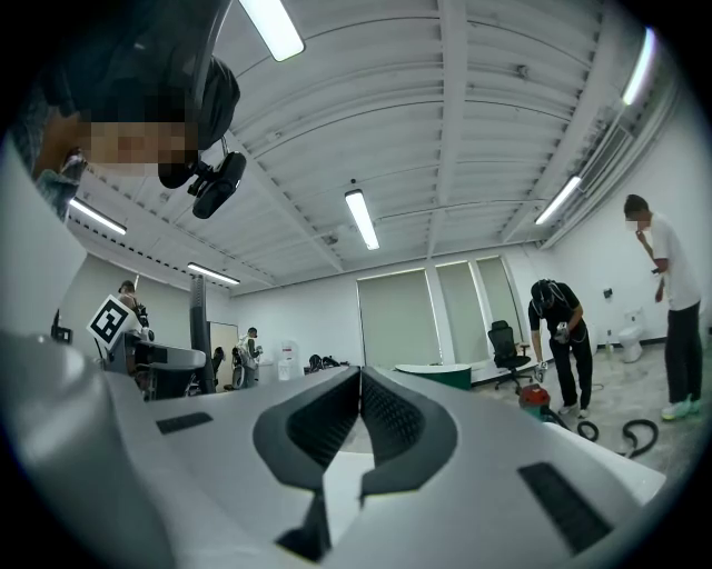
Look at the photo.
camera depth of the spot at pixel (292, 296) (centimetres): 395
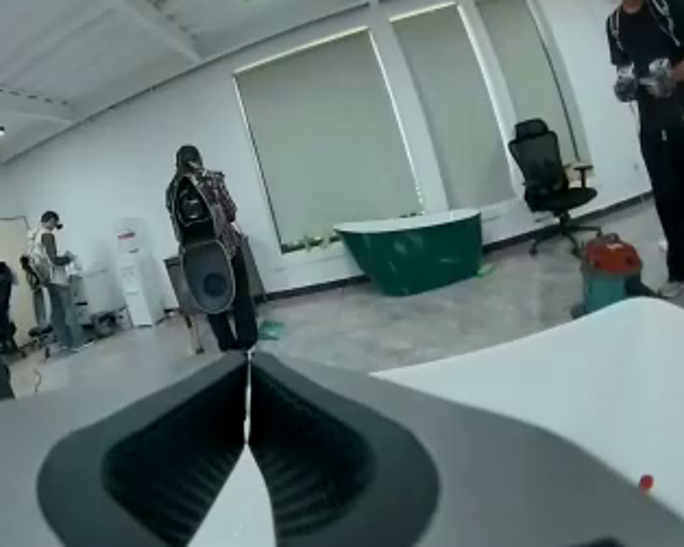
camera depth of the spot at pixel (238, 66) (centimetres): 283
